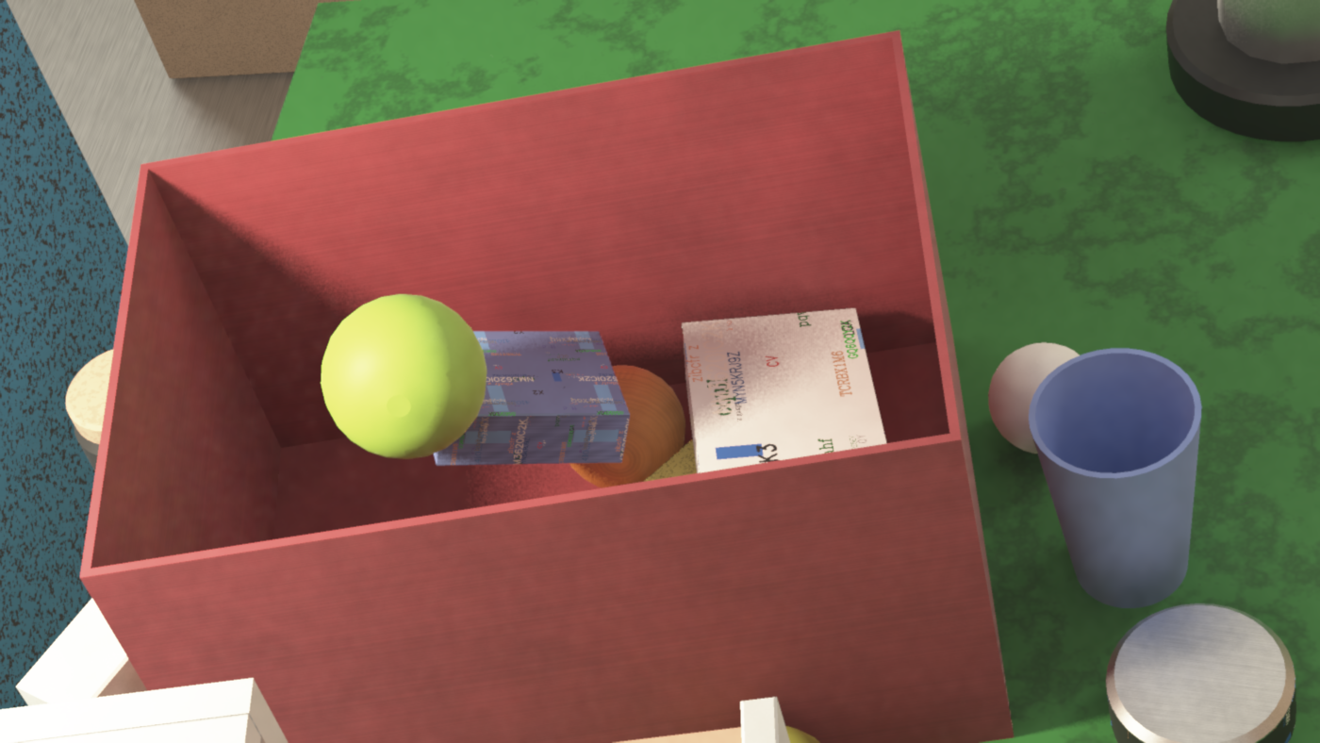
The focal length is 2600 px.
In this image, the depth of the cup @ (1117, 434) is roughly 1.3 m.
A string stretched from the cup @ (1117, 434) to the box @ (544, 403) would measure 0.3 m.
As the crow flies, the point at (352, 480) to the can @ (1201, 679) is 0.5 m.
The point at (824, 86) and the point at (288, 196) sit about 0.3 m from each other.
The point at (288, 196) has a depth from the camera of 1.3 m.
